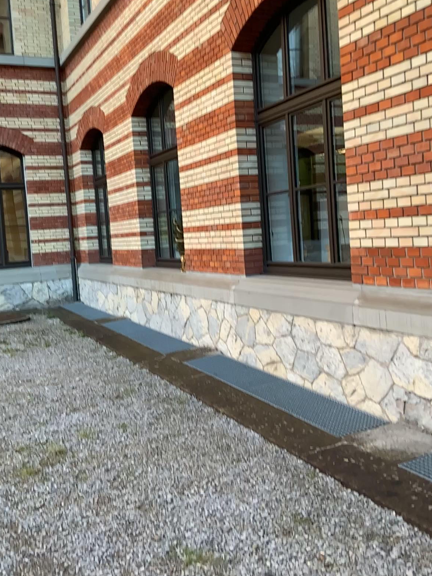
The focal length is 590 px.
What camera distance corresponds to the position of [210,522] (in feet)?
10.1

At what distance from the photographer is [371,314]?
14.7 feet

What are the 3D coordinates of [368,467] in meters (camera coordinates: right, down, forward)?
(0.90, 1.05, 3.56)

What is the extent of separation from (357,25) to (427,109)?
38.1 inches

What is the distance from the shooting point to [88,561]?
9.17 ft

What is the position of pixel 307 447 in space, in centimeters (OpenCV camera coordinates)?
(60, 104, 392)

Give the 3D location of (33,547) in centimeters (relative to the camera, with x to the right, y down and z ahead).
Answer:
(-90, 127, 294)

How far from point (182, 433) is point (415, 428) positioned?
1625mm

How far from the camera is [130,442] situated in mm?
4234

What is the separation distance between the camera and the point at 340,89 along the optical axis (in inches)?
176

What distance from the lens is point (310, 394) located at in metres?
4.96

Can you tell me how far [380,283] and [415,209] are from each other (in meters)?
0.70

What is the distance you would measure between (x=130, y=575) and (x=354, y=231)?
9.90ft

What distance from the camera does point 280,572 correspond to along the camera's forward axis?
2632 millimetres

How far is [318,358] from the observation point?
5064 mm

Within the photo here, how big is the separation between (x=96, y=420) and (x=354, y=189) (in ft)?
8.95

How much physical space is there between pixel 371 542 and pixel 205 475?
3.71 feet

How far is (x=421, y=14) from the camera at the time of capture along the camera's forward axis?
12.3ft
